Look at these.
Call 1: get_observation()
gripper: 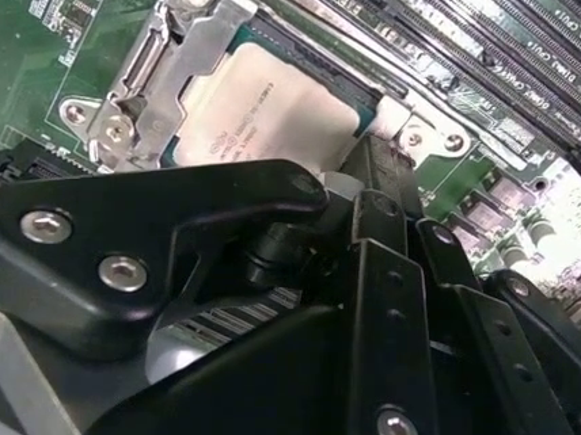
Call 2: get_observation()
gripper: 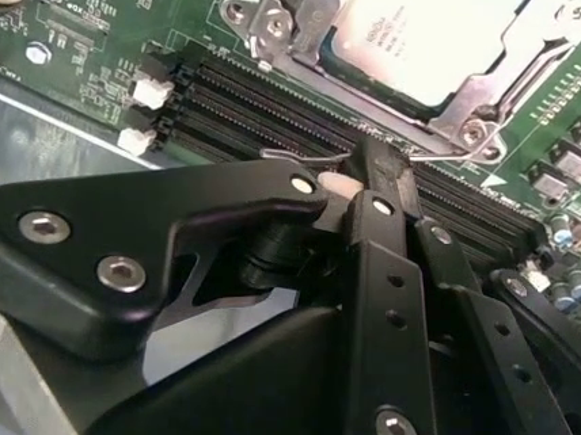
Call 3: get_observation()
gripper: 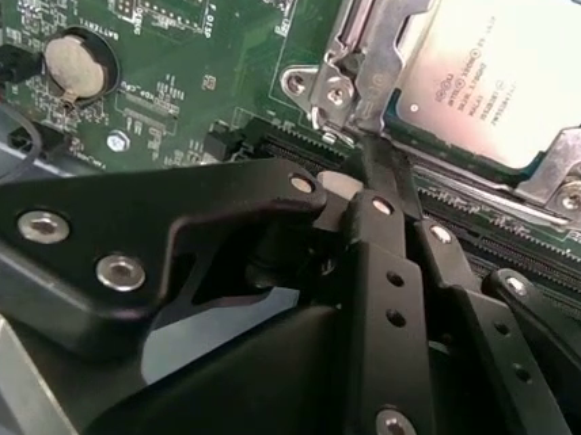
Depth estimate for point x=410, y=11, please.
I'd say 12.5 cm.
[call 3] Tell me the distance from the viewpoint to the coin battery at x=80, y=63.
It's 16.7 cm away.
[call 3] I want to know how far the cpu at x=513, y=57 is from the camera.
12.2 cm or so.
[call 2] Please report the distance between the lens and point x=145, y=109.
17.3 cm or so.
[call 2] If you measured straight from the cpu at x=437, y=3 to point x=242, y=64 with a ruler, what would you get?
It comes to 6.5 cm.
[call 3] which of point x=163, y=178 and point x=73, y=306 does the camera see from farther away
That's point x=163, y=178.
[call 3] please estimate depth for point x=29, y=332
7.1 cm from the camera.
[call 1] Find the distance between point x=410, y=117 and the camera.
Somewhere near 14.9 cm.
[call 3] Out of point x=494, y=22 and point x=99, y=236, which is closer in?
Point x=99, y=236 is in front.
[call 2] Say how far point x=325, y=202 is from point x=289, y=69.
Straight line: 6.9 cm.
